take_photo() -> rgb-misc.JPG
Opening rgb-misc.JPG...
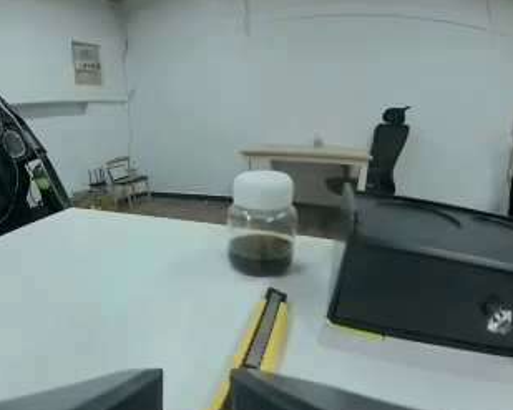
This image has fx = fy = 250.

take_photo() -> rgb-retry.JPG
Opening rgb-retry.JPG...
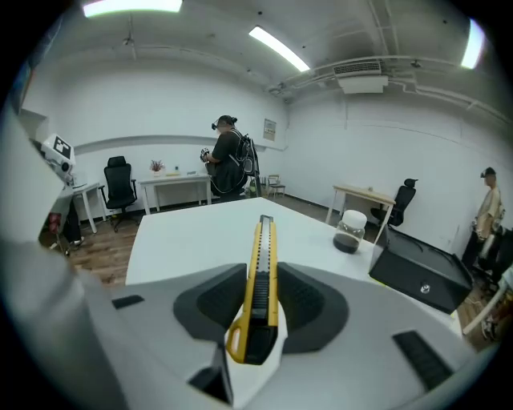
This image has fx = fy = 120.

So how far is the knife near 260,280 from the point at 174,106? The real-world distance between the knife near 260,280 and the point at 174,106 is approximately 290 centimetres.
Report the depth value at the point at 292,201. From where the picture was taken, the point at 292,201 is about 329 centimetres away.
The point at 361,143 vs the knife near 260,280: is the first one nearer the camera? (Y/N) N
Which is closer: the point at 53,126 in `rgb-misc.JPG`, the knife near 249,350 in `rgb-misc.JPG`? When the point at 53,126 in `rgb-misc.JPG` and the knife near 249,350 in `rgb-misc.JPG` are compared by distance to the camera, the closer is the knife near 249,350 in `rgb-misc.JPG`.
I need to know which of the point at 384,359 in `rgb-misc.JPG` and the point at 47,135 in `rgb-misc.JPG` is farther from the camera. Of the point at 384,359 in `rgb-misc.JPG` and the point at 47,135 in `rgb-misc.JPG`, the camera is farther from the point at 47,135 in `rgb-misc.JPG`.
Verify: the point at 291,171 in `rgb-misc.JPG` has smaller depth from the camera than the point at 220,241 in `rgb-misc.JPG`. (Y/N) N
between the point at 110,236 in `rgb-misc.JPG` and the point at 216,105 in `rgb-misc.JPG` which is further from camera Measured from the camera, the farther of the point at 110,236 in `rgb-misc.JPG` and the point at 216,105 in `rgb-misc.JPG` is the point at 216,105 in `rgb-misc.JPG`.
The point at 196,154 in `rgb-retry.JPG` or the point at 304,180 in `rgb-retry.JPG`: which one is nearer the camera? Of the point at 196,154 in `rgb-retry.JPG` and the point at 304,180 in `rgb-retry.JPG`, the shallower in depth is the point at 196,154 in `rgb-retry.JPG`.
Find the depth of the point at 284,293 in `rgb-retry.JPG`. The point at 284,293 in `rgb-retry.JPG` has a depth from the camera of 9 centimetres.
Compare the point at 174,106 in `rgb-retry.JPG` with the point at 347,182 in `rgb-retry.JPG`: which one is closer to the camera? Between the point at 174,106 in `rgb-retry.JPG` and the point at 347,182 in `rgb-retry.JPG`, the lens is nearest to the point at 174,106 in `rgb-retry.JPG`.
